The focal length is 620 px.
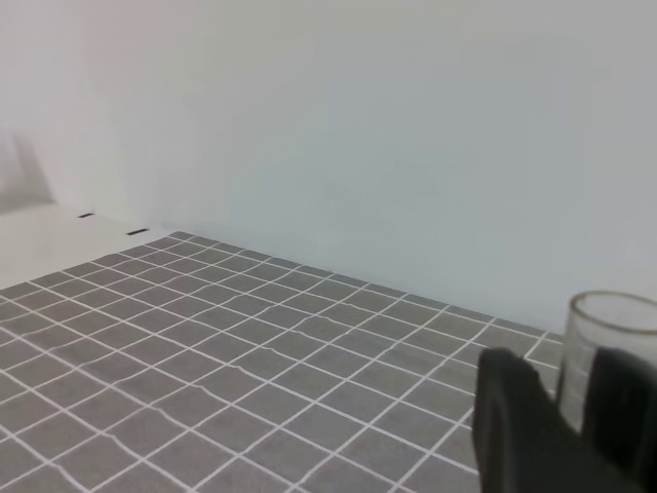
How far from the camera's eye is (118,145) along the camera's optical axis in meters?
0.905

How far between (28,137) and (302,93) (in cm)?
63.7

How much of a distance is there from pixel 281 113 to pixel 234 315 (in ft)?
0.769

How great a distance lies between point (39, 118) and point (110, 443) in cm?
78.3

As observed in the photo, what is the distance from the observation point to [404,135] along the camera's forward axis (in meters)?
0.594

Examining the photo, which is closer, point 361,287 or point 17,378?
point 17,378

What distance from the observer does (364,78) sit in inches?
23.72

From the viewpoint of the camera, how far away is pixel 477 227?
576mm

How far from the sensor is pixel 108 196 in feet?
3.175

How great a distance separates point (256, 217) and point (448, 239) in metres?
0.259

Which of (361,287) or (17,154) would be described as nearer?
(361,287)

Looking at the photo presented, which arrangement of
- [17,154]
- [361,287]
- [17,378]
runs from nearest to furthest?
[17,378] → [361,287] → [17,154]

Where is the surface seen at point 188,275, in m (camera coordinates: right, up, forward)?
(-0.145, -0.013, 0.702)

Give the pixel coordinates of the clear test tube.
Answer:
[614,329]

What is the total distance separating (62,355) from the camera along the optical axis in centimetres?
53.1

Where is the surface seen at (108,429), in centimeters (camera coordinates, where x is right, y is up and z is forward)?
(-14.2, -11.3, 42.8)

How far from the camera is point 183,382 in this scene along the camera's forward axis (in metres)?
0.485

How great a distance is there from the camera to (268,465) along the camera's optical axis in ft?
1.278
